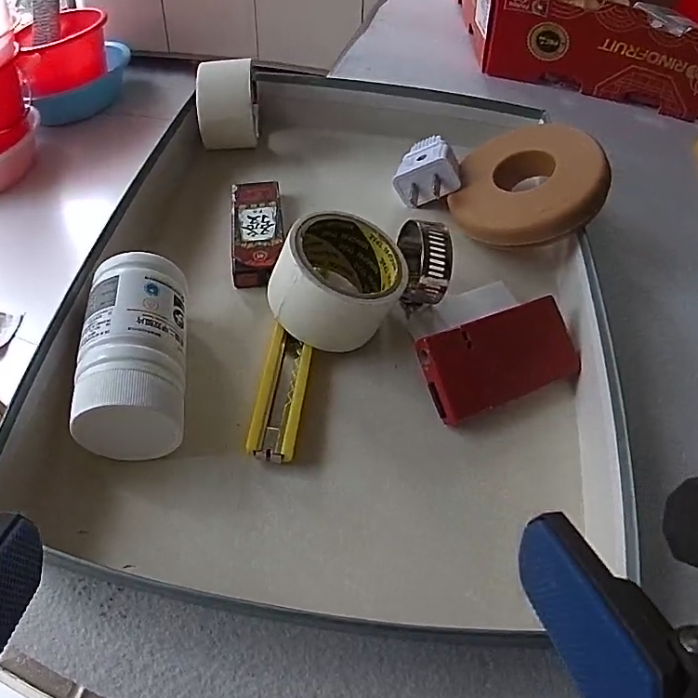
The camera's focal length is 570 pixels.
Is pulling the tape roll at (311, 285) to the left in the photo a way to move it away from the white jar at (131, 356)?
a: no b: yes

a

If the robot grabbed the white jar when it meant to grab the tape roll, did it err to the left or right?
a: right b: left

b

